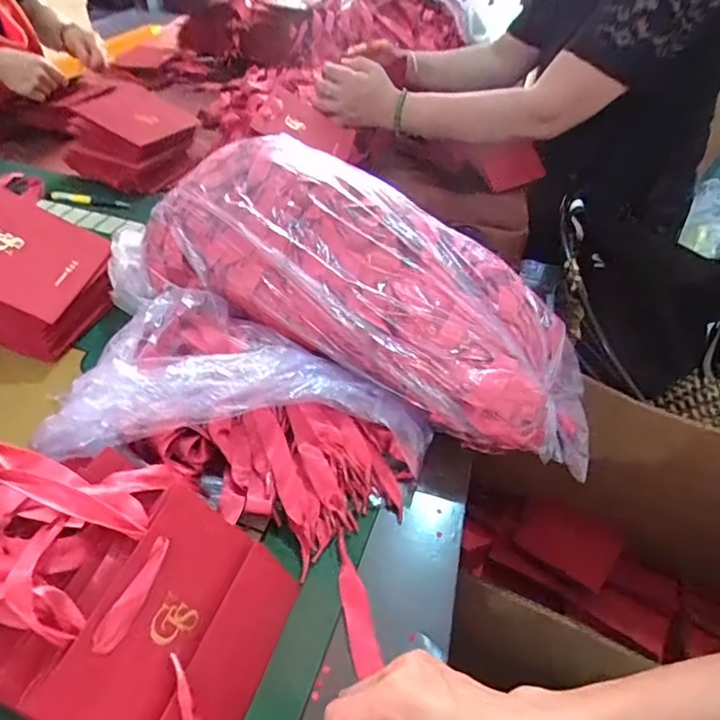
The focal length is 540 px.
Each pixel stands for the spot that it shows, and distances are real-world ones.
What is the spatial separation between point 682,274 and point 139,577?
0.83 metres

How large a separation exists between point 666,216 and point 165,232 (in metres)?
1.00

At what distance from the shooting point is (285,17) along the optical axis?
1254 mm

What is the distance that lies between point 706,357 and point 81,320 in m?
0.91

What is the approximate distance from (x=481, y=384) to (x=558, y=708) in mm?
236

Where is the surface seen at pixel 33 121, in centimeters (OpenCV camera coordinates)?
(-60.1, -44.1, 98.9)

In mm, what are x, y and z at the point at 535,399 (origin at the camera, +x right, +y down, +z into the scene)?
(157, 36, 479)

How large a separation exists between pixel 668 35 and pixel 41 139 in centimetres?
105.9

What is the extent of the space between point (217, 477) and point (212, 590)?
0.377 feet

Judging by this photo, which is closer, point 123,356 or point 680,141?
point 123,356

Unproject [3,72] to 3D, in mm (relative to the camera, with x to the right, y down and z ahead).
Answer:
(-610, -491, 916)

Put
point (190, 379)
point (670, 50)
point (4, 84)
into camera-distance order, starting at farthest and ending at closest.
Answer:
1. point (4, 84)
2. point (670, 50)
3. point (190, 379)

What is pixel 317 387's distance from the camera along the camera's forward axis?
46.8cm

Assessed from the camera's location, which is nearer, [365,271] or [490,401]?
[490,401]

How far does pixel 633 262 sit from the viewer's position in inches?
32.00

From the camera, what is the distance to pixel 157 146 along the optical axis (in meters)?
0.80

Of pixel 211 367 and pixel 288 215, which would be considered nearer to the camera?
pixel 211 367

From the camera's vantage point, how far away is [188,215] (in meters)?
0.58

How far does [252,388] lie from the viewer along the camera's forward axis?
1.463ft

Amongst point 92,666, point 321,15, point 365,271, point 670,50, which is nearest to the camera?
point 92,666

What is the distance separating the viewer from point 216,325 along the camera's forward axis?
518 millimetres

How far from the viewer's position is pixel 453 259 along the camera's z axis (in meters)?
0.54

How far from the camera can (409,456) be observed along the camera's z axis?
18.87 inches
